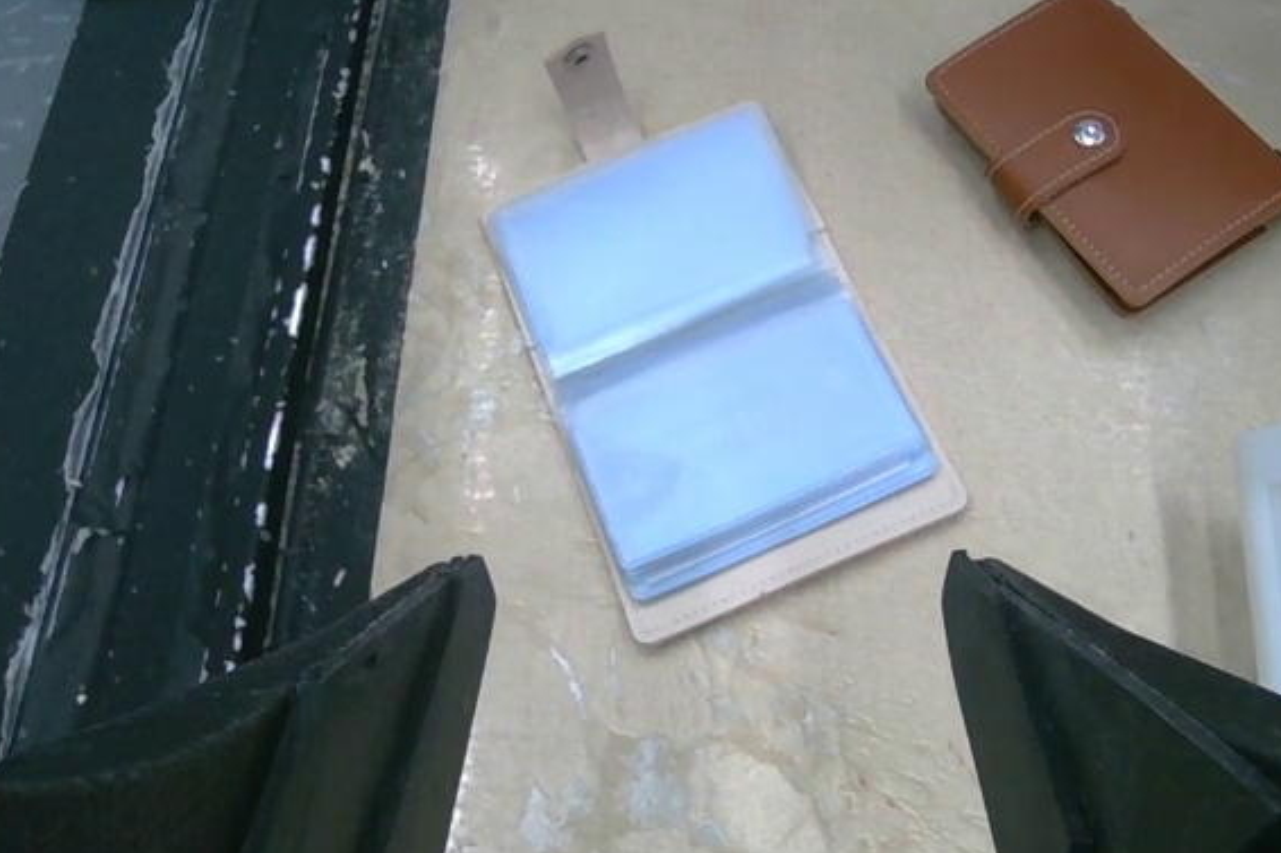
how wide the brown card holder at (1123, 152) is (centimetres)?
roughly 10.4 centimetres
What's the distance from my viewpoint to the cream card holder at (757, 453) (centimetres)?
roughly 29.1 centimetres
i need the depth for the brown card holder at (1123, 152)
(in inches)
roughly 12.0 inches
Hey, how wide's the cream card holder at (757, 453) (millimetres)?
roughly 101 millimetres
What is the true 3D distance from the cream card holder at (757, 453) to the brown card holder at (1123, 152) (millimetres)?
roughly 148 millimetres
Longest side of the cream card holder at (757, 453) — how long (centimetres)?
roughly 18.5 centimetres
